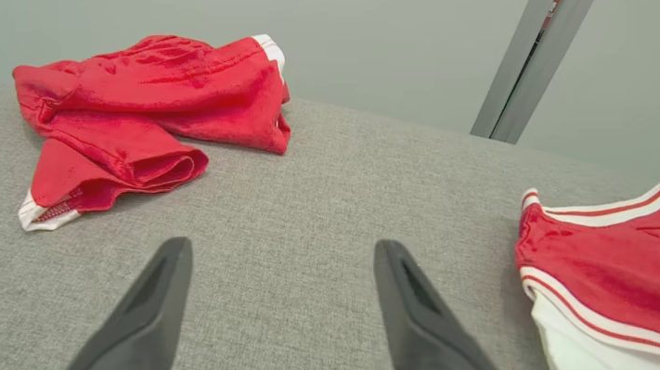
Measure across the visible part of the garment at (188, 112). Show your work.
Actual size ≈ 16.3 cm
Endpoints: (43, 145), (287, 90)
Apparent size = √((287 - 43)² + (145 - 90)²) = 250 px
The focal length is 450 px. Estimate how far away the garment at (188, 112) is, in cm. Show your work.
Depth = focal length × actual size / apparent size = 450 × 16.3 / 250 = 29.3 cm
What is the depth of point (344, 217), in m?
0.269
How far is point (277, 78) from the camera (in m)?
0.324
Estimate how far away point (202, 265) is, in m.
0.225
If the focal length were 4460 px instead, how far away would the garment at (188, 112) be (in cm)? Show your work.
Depth = focal length × actual size / apparent size = 4460 × 16.3 / 250 = 290.8 cm
